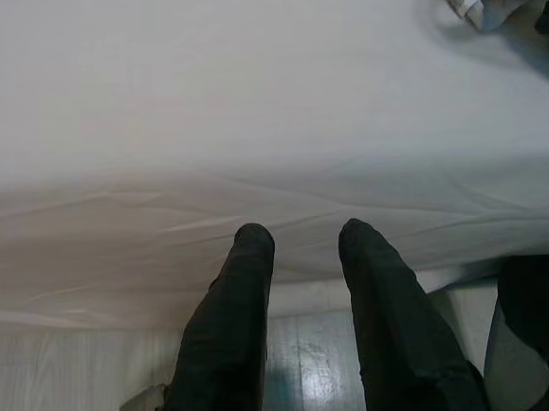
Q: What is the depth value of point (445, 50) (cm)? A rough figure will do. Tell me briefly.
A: Approximately 19 centimeters.
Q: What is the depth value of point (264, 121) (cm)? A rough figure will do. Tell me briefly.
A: Roughly 17 centimeters.
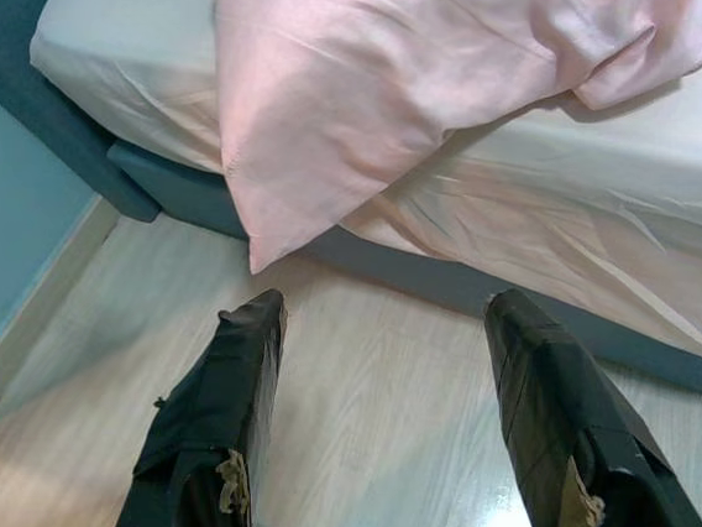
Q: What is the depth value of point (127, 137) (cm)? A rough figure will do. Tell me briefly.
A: Approximately 67 centimeters.
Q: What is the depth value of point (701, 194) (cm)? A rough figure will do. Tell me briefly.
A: Roughly 37 centimeters.
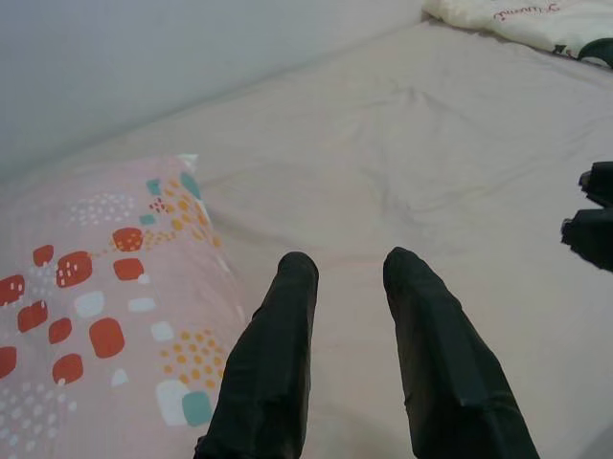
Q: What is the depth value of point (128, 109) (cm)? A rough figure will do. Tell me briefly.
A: Approximately 79 centimeters.
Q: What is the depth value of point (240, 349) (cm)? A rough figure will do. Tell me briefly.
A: Roughly 8 centimeters.
